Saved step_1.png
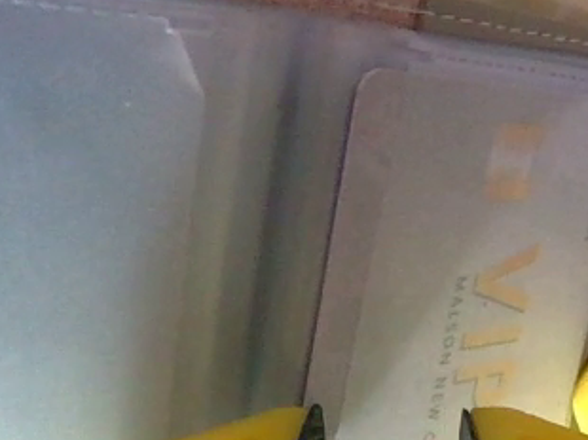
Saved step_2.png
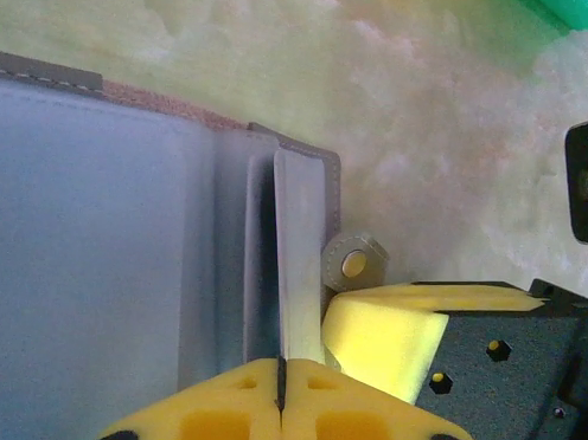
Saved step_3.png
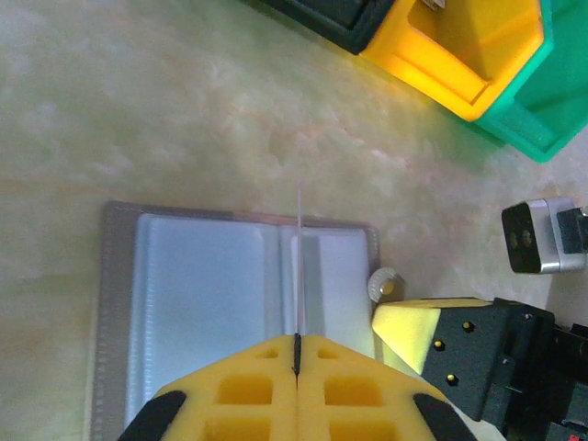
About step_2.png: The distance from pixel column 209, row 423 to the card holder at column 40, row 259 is 58 millimeters.
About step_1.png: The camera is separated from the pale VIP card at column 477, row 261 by 103 millimeters.
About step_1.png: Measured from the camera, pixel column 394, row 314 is 99 millimeters away.
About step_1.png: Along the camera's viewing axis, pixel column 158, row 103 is 75 millimeters out.
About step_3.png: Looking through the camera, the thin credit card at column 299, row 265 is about 181 millimeters away.
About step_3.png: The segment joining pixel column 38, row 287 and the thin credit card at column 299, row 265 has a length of 109 millimeters.
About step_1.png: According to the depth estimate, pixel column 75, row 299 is 78 millimeters from the camera.
